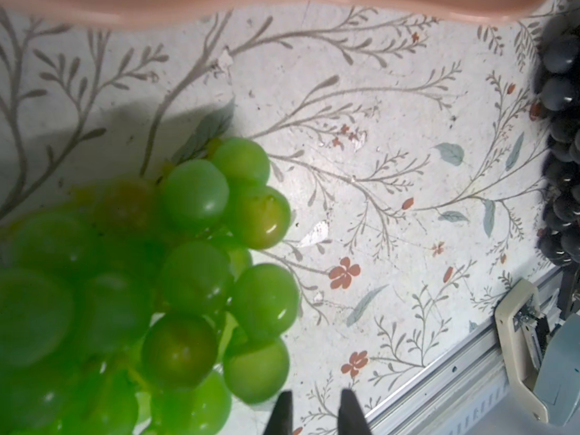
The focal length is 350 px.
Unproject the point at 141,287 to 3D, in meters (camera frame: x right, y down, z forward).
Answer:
(-0.036, 0.016, 0.091)

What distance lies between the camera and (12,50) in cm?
9.4

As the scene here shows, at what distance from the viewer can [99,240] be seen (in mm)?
93

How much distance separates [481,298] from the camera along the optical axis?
0.26 meters

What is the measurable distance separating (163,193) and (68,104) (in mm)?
36

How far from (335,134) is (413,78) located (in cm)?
4.6

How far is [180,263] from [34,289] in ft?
0.09

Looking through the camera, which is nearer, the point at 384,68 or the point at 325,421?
the point at 384,68

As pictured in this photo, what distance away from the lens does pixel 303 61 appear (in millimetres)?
129

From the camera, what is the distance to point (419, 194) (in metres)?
0.18

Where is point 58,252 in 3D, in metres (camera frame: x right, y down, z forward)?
(-0.053, 0.007, 0.086)

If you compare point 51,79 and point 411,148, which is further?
point 411,148

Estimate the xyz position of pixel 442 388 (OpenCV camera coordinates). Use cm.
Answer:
(12.5, 12.9, 28.2)

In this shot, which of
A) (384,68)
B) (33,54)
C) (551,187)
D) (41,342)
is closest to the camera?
(41,342)

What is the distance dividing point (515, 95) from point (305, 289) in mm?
158

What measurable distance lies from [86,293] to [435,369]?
0.26 meters

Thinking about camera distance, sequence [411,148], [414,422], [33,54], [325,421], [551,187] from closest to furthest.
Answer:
[33,54]
[411,148]
[325,421]
[551,187]
[414,422]

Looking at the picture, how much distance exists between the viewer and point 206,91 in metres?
0.12

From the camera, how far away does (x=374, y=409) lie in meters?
0.24

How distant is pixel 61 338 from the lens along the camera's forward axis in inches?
3.12

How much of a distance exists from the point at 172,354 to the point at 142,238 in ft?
0.10

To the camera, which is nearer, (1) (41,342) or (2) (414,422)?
(1) (41,342)

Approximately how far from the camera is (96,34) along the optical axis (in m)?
0.10
